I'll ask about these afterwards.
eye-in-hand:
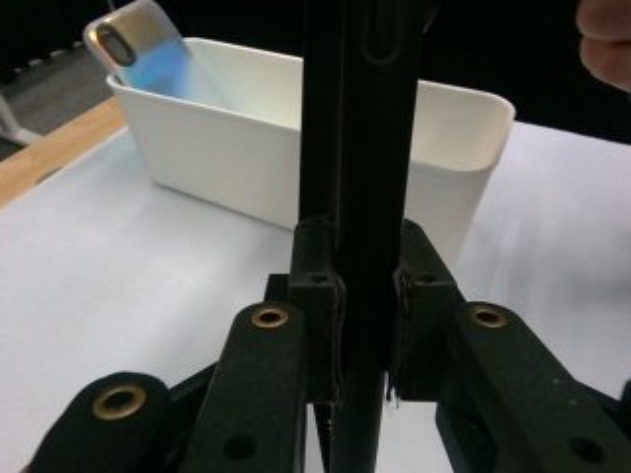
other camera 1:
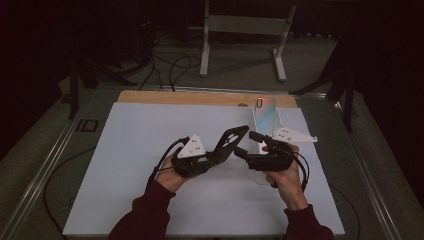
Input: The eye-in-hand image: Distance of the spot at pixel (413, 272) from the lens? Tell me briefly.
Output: Roughly 7.9 cm from the viewpoint.
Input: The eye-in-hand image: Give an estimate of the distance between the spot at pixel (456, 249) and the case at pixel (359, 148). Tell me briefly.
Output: About 21.7 cm.
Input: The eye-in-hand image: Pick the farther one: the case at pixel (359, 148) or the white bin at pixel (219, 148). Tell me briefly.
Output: Looks like the white bin.
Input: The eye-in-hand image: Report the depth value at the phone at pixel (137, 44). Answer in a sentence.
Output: I'd estimate 31.6 cm.
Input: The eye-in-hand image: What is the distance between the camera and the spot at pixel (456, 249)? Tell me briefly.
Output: 27.1 cm or so.
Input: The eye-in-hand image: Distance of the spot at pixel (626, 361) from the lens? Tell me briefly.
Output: Approximately 24.9 cm.
